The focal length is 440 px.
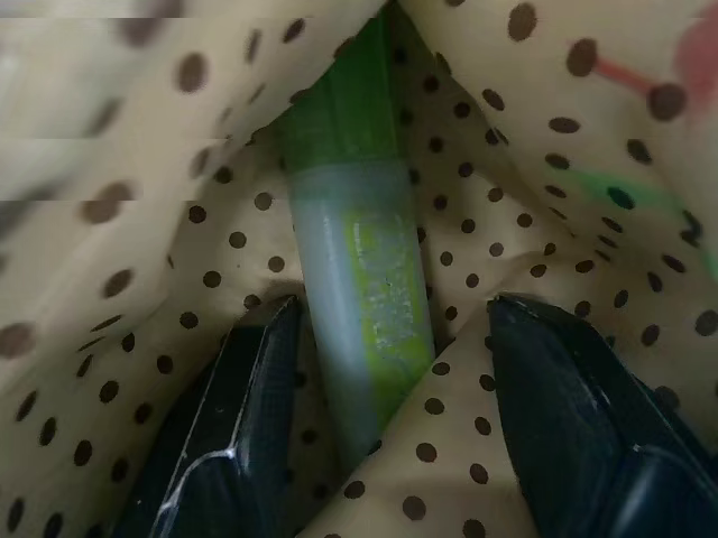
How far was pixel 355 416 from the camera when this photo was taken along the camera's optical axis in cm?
9.2

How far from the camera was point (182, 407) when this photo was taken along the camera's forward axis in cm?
6.6

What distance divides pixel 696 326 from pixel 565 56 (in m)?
0.055

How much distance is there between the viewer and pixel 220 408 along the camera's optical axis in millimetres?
65

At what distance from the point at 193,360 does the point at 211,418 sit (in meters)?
0.025

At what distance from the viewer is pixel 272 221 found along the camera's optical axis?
10.1cm

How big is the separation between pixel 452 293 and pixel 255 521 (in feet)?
0.211

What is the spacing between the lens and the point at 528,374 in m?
0.077

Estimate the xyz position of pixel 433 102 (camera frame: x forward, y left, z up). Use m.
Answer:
(0.098, -0.018, 0.037)

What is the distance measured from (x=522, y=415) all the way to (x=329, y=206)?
0.172 feet

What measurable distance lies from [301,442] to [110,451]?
0.036 metres

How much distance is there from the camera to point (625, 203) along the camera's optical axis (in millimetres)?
71

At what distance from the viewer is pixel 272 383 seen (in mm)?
73

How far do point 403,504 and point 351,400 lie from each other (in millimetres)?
22

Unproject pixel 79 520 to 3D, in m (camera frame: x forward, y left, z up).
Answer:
(0.066, 0.041, -0.038)

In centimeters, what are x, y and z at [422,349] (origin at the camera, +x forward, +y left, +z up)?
(9.5, -1.5, -1.7)

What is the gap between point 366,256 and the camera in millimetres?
91

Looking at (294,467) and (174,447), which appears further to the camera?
(294,467)

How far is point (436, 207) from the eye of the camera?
0.342ft

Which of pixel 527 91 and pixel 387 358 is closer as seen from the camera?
pixel 527 91

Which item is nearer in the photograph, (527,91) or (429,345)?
(527,91)
